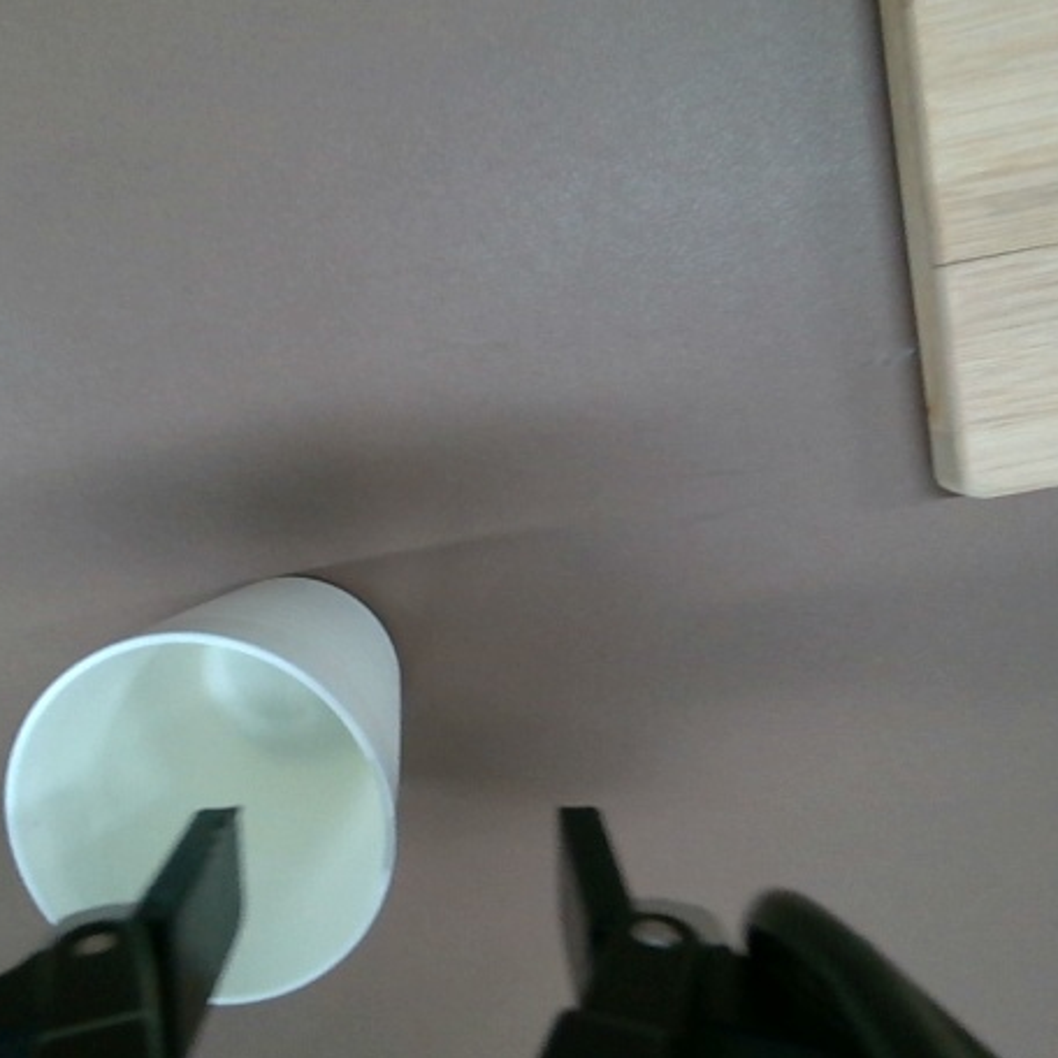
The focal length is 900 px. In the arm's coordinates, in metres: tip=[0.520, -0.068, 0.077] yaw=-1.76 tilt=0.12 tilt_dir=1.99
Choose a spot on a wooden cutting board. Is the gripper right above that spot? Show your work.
Wooden cutting board: pixel (1035, 68)
Going straight down, the gripper lands at: (437, 682)
Gap right in the picture: about 0.138 m
Gap up in the picture: about 0.149 m
Picture right, in the arm's axes = (cos(yaw), sin(yaw)) = (cos(-1.76), sin(-1.76)) = (-0.188, -0.982)
Picture up, in the arm's axes = (-sin(yaw), cos(yaw)) = (0.982, -0.188)
Move = gap right * picture right + gap up * picture up = 0.138 * (-0.188, -0.982) + 0.149 * (0.982, -0.188) = (0.120, -0.164) m
New position = tip + move = (0.520, -0.068) + (0.120, -0.164) = (0.640, -0.232) m
Length of the move = sqrt(0.120^2 + (-0.164)^2) = 0.203 m
Lined up (within 0.02 m)? 0.203 >= 0.02, so no
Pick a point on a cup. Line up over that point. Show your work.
Cup: pixel (256, 701)
Going straight down, the gripper lands at: (437, 682)
Gap right in the picture: about -0.049 m
Gap up in the picture: about -0.004 m
Picture right, in the arm's axes = (cos(yaw), sin(yaw)) = (cos(-1.76), sin(-1.76)) = (-0.188, -0.982)
Picture up, in the arm's axes = (-sin(yaw), cos(yaw)) = (0.982, -0.188)
Move = gap right * picture right + gap up * picture up = -0.049 * (-0.188, -0.982) + (-0.004) * (0.982, -0.188) = (0.005, 0.049) m
New position = tip + move = (0.520, -0.068) + (0.005, 0.049) = (0.525, -0.019) m
Length of the move = sqrt(0.005^2 + 0.049^2) = 0.049 m
Lined up before the move (within 0.02 m)? 0.049 >= 0.02, so no
